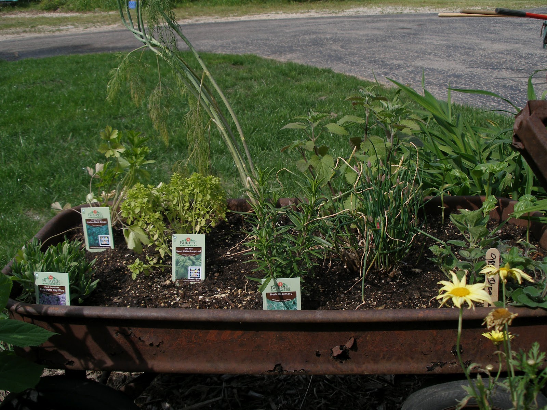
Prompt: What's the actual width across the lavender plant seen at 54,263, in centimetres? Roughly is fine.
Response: 14 cm

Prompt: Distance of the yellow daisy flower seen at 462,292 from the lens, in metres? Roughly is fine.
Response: 0.86 m

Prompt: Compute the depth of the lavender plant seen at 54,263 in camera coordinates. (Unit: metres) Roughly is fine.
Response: 1.17 m

